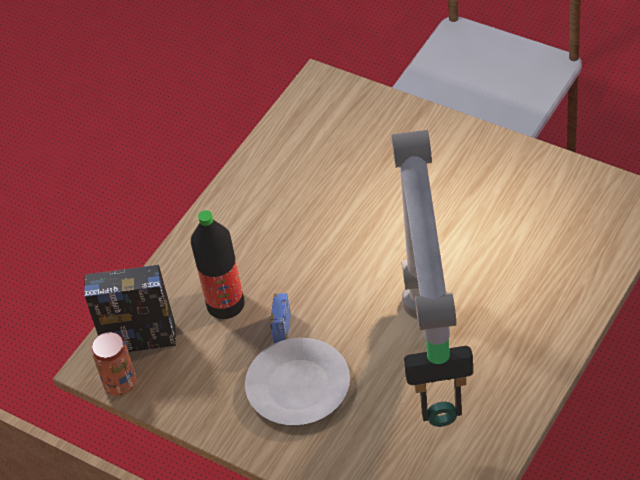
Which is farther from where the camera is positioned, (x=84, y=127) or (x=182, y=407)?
(x=84, y=127)

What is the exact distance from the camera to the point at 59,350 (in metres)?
4.78

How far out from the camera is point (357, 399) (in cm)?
358.6

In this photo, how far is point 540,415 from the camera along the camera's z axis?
3516 mm

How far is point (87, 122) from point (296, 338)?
1904mm

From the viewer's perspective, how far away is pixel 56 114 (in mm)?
5388

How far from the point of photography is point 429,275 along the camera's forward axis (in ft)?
10.36

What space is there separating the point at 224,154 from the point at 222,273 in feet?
5.28

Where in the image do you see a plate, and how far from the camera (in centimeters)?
(297, 381), 362.6 centimeters

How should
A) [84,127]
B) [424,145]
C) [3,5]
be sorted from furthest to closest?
[3,5]
[84,127]
[424,145]

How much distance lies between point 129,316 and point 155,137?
1.73 meters

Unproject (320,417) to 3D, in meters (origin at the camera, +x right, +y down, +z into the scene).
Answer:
(0.001, 0.377, 3.543)

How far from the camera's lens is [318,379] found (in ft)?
11.89

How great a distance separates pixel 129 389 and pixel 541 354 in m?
0.90

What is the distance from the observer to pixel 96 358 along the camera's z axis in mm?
3562

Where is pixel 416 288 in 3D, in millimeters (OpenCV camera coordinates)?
(210, 106, 3638)

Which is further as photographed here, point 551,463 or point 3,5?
point 3,5

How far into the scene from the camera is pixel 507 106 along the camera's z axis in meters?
4.59
